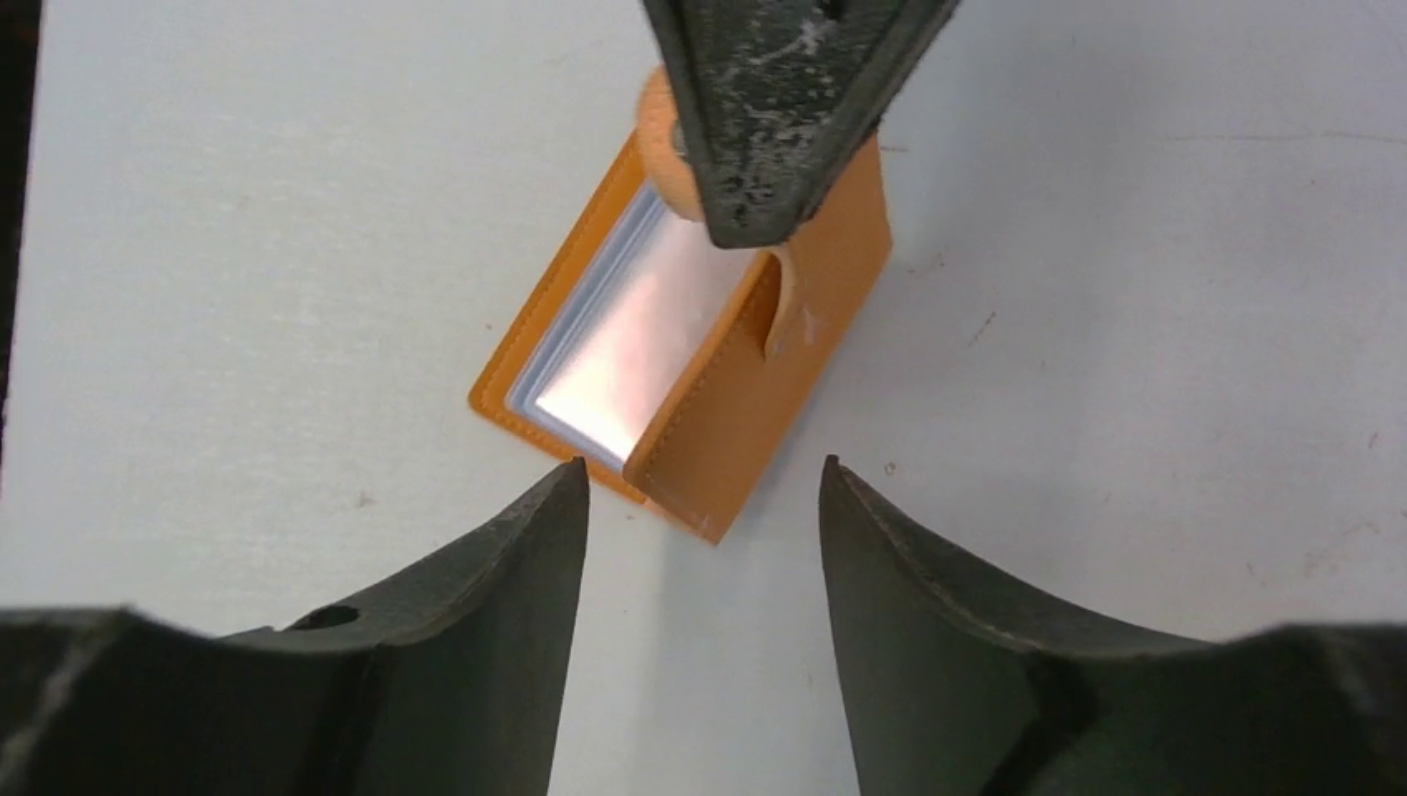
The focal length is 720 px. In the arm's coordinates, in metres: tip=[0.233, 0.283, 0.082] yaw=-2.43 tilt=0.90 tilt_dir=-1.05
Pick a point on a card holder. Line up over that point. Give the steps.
Card holder: pixel (671, 339)
Spot straight below the gripper: (695, 475)
Gap right in the picture ≈ 0.007 m, after correcting for the viewing angle (in raw pixels, the point is left of the landing spot)
Gap up in the picture ≈ 0.034 m
Picture right, in the arm's axes = (cos(yaw), sin(yaw)) = (cos(-2.43), sin(-2.43)) = (-0.757, -0.653)
Picture up, in the arm's axes = (-sin(yaw), cos(yaw)) = (0.653, -0.757)
Move = gap right × picture right + gap up × picture up = 0.007 × (-0.757, -0.653) + 0.034 × (0.653, -0.757) = (0.017, -0.030) m
New position = tip + move = (0.233, 0.283) + (0.017, -0.030) = (0.250, 0.253) m
Length of the move = √(0.017² + (-0.030)²) = 0.034 m
Lined up to begin with (within 0.02 m)? 0.034 ≥ 0.02, so no
